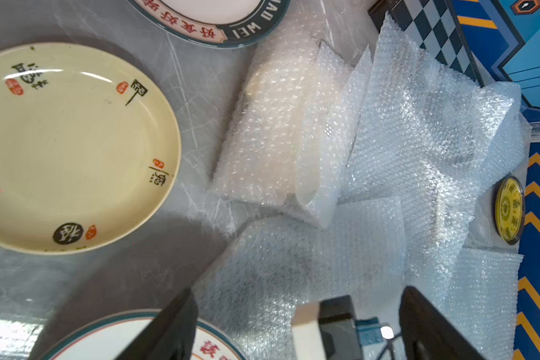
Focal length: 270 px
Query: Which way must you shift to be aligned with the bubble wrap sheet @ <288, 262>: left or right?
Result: left
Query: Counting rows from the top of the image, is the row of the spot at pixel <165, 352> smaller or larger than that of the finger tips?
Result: larger
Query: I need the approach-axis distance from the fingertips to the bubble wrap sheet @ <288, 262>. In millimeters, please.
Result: 172
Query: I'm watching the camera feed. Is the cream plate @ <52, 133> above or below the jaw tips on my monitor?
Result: above
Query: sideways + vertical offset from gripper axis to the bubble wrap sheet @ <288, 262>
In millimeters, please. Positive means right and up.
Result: (-14, -175)
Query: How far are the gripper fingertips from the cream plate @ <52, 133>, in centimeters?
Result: 23.6
